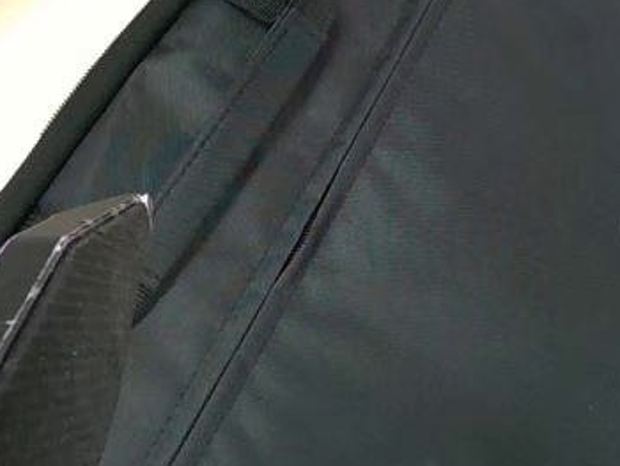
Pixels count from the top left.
- Assess if the spot at (x=564, y=155) is at a larger distance from the camera than the spot at (x=284, y=397). Write 1 for yes and 0 for no.
- 1
- Which is the far one, the spot at (x=201, y=137) or the spot at (x=38, y=240)? Answer in a sentence.
- The spot at (x=201, y=137) is more distant.
- Depth reading at the black fabric located at (x=472, y=268)? Tell me briefly.
- 25.0 cm, roughly.
- Check whether the distance from the camera to the spot at (x=215, y=91) is below 13 cm. Write 1 for yes and 0 for no.
- 0
- how far away is the spot at (x=479, y=413) from the camera in this shot
Tell me briefly.
- About 23.6 cm.
- Depth estimate for the spot at (x=202, y=443), please. Tell me briefly.
- Roughly 22.2 cm.
